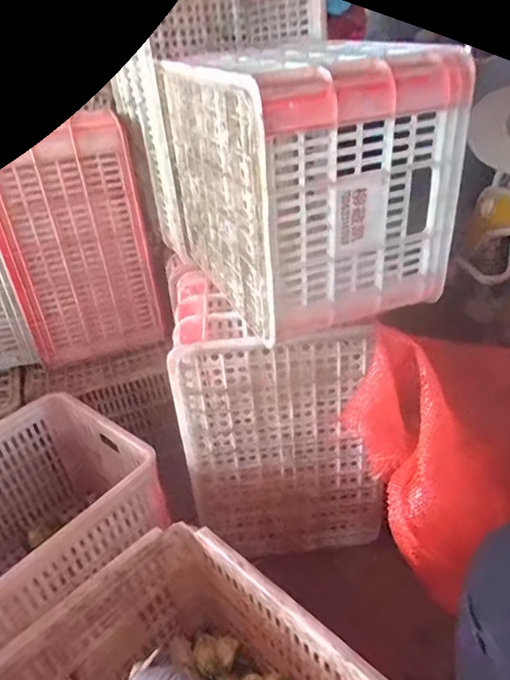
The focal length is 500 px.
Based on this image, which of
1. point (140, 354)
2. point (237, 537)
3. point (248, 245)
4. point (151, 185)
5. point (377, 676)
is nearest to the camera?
point (377, 676)

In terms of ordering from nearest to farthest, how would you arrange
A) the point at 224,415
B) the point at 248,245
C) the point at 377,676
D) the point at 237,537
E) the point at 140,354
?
the point at 377,676, the point at 248,245, the point at 224,415, the point at 237,537, the point at 140,354

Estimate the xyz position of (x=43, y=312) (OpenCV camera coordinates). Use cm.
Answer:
(-45.5, -5.8, 107.2)

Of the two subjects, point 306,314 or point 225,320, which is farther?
point 225,320

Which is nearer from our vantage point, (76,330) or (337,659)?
(337,659)

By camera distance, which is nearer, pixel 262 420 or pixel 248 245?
pixel 248 245

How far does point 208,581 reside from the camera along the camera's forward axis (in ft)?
2.580

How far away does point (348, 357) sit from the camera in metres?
0.768

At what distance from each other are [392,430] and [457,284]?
604 mm

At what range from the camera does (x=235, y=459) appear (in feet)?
2.824

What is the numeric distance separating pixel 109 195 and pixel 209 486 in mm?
602

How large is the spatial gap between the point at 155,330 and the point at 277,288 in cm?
59.2

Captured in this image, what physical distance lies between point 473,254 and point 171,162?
784mm

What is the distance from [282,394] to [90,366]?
54.0 cm

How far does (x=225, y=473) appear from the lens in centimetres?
87.7

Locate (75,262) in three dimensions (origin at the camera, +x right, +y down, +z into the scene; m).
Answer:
(-0.376, -0.163, 1.047)

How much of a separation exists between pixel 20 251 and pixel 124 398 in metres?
0.380

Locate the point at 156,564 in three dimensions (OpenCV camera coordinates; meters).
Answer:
(-0.148, 0.336, 0.749)

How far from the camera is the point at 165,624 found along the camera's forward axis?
804 millimetres

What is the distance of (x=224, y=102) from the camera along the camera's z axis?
0.602 metres

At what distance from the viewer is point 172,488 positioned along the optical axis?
1.179 metres

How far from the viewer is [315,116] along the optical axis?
60.6cm

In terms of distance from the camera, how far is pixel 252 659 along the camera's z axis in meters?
0.788
